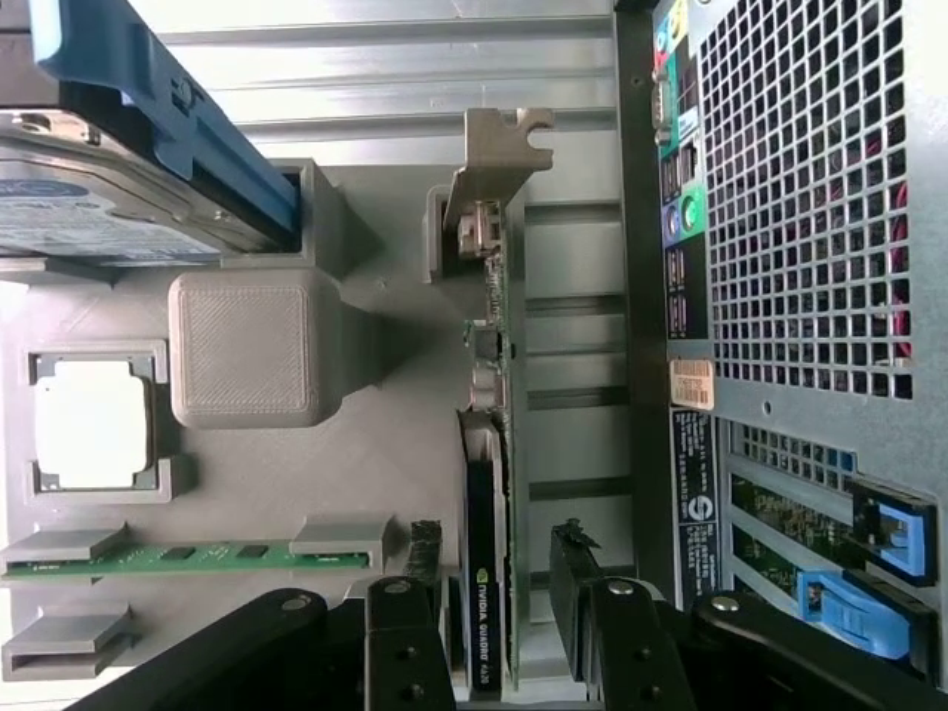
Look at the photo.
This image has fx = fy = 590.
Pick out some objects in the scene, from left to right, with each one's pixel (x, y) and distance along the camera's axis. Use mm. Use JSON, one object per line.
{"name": "hard drive", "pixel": [111, 151], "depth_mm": 106}
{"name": "green RAM module", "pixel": [205, 557], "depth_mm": 227}

